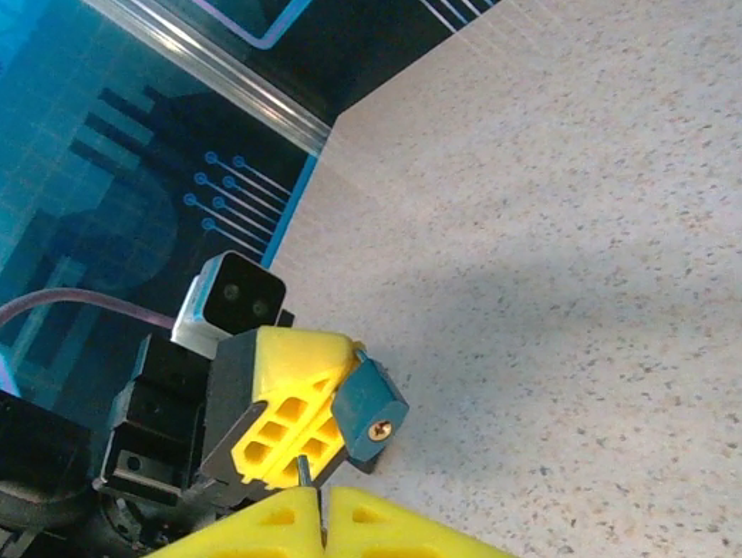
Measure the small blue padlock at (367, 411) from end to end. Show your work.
Real size ~ 2.7 cm
Opposite edges: (348, 450), (386, 374)
Apparent size = sqrt((386 - 348)**2 + (450 - 374)**2) = 85 px
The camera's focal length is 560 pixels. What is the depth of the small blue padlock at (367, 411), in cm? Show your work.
Depth = focal length * real size / apparent size = 560 * 2.7 / 85 = 17.8 cm
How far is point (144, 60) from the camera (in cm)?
78.8
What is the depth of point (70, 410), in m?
0.72
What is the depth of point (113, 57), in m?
0.77
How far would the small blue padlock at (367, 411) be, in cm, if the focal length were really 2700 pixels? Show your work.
Depth = focal length * real size / apparent size = 2700 * 2.7 / 85 = 85.8 cm
